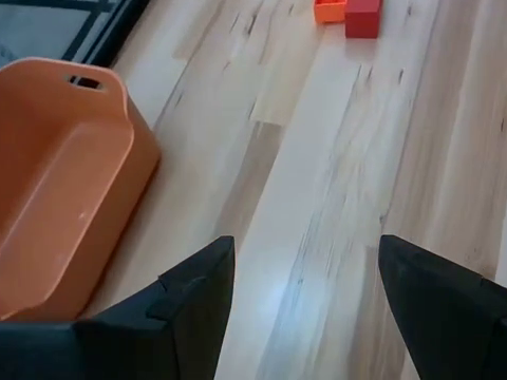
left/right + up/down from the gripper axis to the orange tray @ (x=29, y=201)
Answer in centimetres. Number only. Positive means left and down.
(+24, +6)
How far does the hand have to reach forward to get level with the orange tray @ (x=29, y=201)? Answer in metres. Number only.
0.20
